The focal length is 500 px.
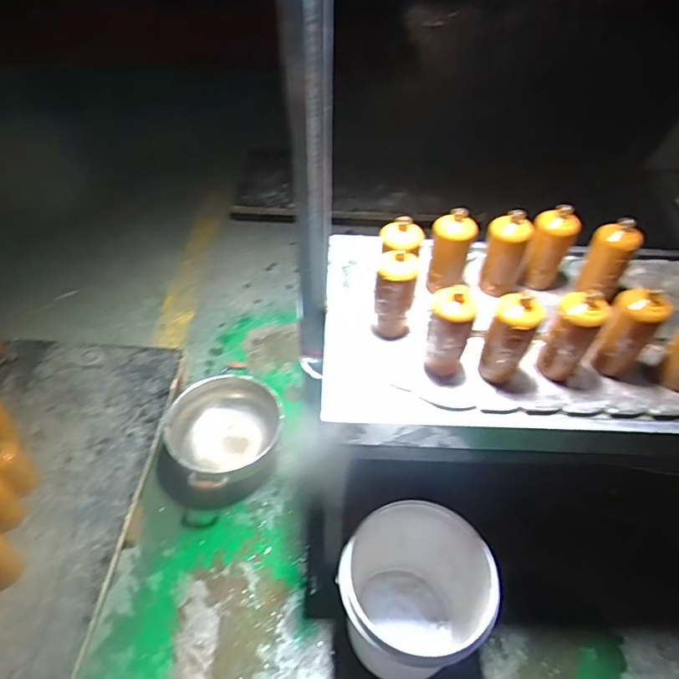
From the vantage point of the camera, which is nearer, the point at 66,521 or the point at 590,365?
the point at 590,365

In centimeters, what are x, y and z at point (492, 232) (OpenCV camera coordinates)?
(32.3, -22.6, 106.7)

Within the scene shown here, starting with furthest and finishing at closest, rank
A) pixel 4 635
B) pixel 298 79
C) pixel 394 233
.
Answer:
pixel 4 635 → pixel 394 233 → pixel 298 79

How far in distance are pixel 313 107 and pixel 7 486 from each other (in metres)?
1.152

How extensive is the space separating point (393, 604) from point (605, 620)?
0.809 m

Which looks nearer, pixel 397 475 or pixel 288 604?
pixel 288 604

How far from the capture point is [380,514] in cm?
123.9

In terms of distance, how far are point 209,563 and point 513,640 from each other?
0.807 metres

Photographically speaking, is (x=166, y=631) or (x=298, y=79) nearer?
(x=298, y=79)

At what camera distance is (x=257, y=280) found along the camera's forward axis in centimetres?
214.8

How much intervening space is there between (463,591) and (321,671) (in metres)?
0.387

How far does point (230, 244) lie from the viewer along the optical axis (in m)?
2.260

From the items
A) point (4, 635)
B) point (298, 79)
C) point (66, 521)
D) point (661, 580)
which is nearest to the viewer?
point (298, 79)

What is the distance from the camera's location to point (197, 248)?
2.236m

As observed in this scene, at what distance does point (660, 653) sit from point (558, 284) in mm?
974

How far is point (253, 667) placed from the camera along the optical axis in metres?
1.200

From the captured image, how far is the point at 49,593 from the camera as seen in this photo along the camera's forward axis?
1.178m

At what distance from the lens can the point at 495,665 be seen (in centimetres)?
122.8

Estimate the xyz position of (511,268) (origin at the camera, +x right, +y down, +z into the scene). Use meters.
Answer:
(0.378, -0.157, 1.108)

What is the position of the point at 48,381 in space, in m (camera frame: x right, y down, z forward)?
(-0.916, 0.133, 1.583)

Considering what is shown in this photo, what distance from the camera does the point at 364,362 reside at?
1.032 m

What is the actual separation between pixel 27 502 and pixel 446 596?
1127 millimetres

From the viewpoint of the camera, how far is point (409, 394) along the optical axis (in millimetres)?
929
